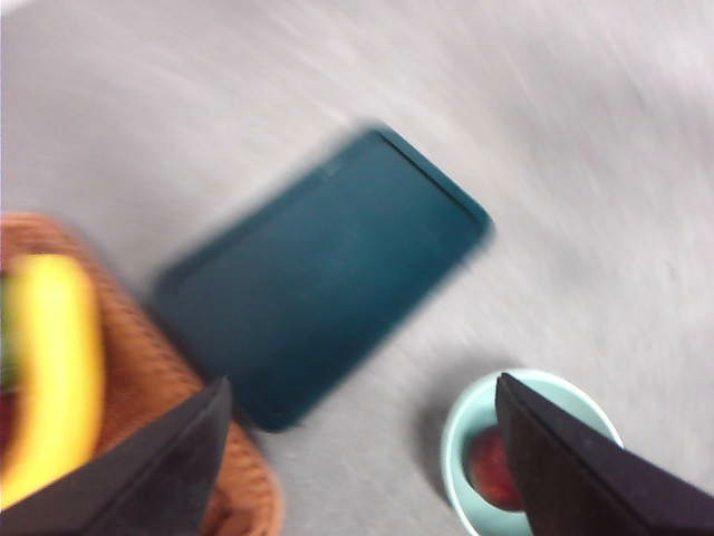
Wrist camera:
Q: Which half of the frame is the worse place to drop a tool that must not touch the red apple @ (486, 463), left or right?
(A) right
(B) left
A: A
Q: If the screen darkens row by row starting at the bottom, which of the red apple or the yellow banana goes dark first?
(A) the yellow banana
(B) the red apple
A: B
Q: Which vertical line of a 3x3 composition grid lies closer to the red apple: right or left?
(A) left
(B) right
A: B
Q: If the robot's leftward approach in the camera view was meant to end in line with the yellow banana, which error did it make, stopped short or overshot?
(A) overshot
(B) stopped short
A: B
Q: Hooking the yellow banana and towing it rightward across the picture would take it which way, toward the centre or away from the centre?
(A) away from the centre
(B) toward the centre
A: B
Q: To push the brown wicker basket @ (150, 379) off the nearer of the photo's left and right edges, which side of it do I poke, left or right?
(A) left
(B) right
A: B
